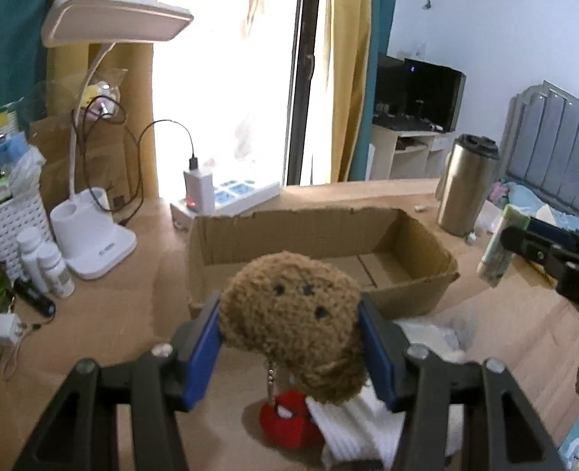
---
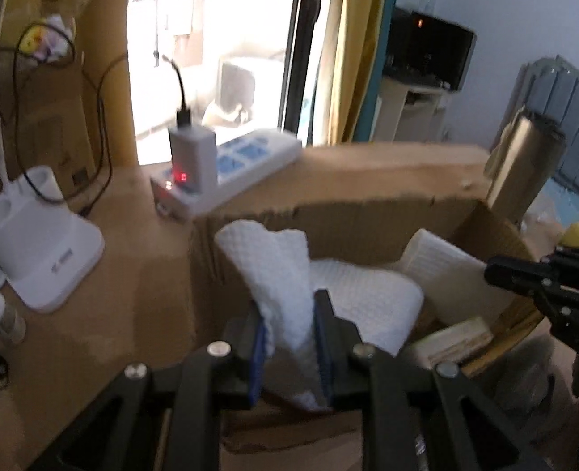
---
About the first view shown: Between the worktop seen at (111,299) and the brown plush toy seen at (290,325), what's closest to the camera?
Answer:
the brown plush toy
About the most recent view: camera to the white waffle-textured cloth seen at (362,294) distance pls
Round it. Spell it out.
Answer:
five inches
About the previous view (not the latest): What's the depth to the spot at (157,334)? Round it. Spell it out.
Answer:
nine inches
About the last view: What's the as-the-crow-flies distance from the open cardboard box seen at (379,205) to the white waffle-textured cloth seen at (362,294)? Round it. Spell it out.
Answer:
three inches
